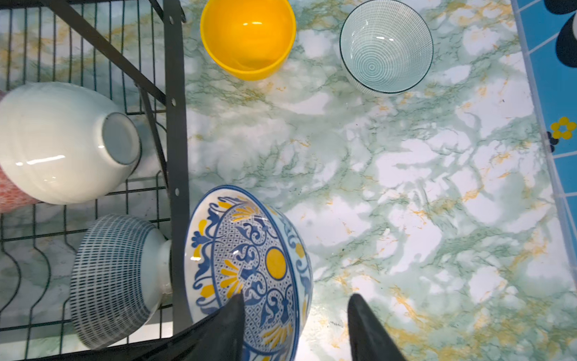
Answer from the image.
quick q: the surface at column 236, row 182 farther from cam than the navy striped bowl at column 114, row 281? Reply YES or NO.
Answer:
YES.
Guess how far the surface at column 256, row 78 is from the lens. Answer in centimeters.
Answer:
29.4 centimeters, roughly.
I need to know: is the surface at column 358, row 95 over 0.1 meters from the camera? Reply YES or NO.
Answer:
YES.
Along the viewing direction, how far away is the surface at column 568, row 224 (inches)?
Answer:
Its depth is about 13.1 inches.
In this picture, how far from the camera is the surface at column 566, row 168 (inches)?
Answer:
Close to 13.6 inches.
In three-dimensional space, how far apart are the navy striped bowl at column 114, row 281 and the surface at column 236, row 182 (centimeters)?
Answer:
Just about 15.8 centimeters.
